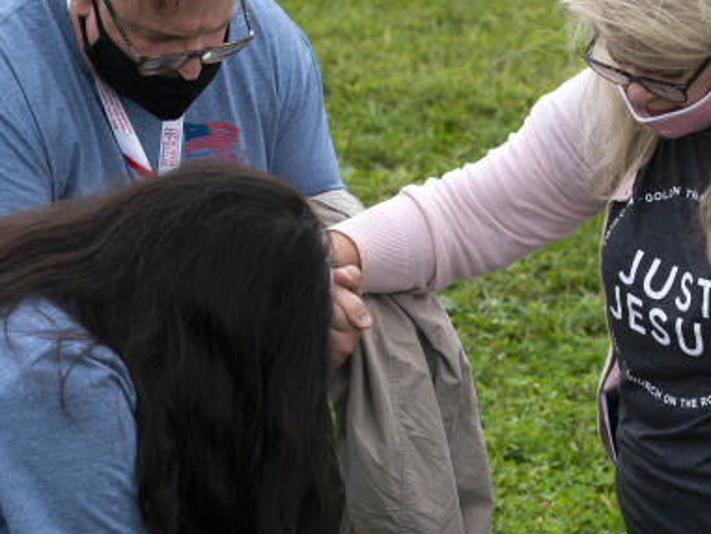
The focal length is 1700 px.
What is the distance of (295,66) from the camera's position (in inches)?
119

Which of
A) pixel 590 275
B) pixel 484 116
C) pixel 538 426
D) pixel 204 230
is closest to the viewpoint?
pixel 204 230

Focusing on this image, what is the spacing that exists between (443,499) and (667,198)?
631 millimetres

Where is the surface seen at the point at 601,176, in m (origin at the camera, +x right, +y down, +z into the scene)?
(0.41, -0.15, 2.80)

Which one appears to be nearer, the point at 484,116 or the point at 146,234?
the point at 146,234

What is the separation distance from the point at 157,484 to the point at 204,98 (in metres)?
1.00

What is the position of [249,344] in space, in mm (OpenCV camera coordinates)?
(-130, 96, 2110)

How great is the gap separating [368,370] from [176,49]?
23.5 inches

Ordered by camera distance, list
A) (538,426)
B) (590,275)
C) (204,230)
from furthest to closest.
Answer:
(590,275) > (538,426) > (204,230)

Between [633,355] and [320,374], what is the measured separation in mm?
756

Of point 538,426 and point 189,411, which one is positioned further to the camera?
point 538,426

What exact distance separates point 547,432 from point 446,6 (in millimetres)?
4052

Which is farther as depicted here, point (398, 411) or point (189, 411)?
point (398, 411)

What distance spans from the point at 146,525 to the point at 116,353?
0.74 feet

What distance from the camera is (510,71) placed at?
7.16 meters

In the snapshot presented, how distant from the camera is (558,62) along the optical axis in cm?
731

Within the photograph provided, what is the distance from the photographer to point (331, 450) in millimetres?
2405

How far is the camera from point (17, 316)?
208cm

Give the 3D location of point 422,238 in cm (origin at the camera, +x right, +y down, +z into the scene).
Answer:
(11, -5, 290)

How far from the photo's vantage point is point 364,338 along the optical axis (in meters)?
2.80

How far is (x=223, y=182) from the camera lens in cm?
213

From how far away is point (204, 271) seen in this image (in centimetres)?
208

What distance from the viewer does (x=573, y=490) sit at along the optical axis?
4197 mm
